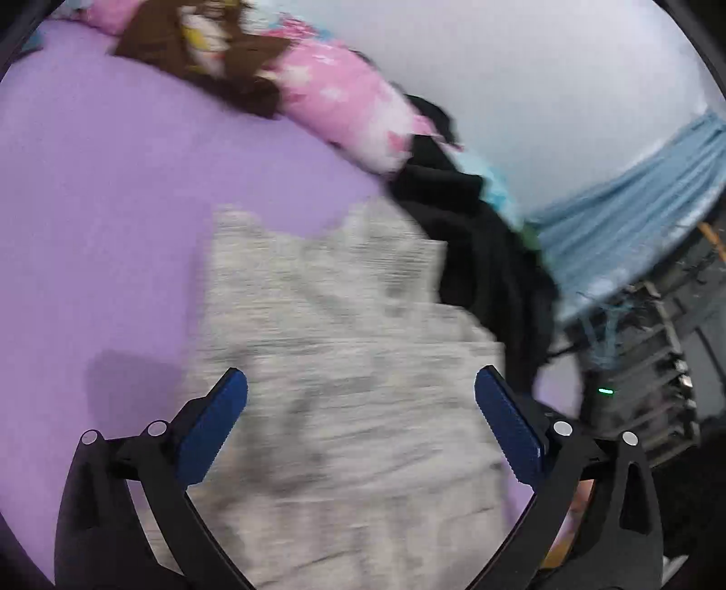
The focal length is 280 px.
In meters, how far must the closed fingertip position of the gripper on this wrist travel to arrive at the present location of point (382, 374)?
0.17

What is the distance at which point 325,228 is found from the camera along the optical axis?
0.41 meters

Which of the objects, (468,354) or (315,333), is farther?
(468,354)

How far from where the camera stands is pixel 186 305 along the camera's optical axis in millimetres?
215

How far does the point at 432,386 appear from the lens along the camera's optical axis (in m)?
0.33

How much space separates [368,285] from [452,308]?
0.20 m

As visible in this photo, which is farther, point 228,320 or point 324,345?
point 324,345

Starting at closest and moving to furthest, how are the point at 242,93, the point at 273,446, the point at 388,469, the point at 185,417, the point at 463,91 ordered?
the point at 185,417 → the point at 273,446 → the point at 388,469 → the point at 242,93 → the point at 463,91

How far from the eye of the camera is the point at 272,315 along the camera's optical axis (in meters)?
0.23

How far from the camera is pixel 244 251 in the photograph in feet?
0.76

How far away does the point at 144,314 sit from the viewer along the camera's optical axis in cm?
18.1

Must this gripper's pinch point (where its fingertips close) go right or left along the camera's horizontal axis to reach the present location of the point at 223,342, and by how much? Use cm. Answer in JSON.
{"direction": "left", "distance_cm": 10.4}

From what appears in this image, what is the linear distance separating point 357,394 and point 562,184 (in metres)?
1.53

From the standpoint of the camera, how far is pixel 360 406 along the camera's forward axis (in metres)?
0.26

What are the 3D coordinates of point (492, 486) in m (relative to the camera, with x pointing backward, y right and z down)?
(-0.347, 0.220, 0.314)

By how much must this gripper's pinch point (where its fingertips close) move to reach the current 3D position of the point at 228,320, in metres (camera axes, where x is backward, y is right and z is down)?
(-0.074, -0.103, -0.016)

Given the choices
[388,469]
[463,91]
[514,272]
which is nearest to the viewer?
[388,469]

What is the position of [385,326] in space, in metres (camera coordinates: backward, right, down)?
(-0.334, 0.031, 0.035)

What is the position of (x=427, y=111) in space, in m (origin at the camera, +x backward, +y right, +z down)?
(-0.790, 0.234, -0.633)

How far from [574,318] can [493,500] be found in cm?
111.6

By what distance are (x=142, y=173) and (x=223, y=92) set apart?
0.965ft

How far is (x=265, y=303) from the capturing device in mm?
233

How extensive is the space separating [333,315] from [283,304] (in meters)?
0.06

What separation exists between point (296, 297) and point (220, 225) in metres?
0.10

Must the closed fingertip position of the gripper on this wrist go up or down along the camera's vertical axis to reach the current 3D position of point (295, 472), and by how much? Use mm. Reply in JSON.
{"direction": "down", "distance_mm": 110}

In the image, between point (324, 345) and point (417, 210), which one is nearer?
point (324, 345)

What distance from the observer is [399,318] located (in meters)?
0.36
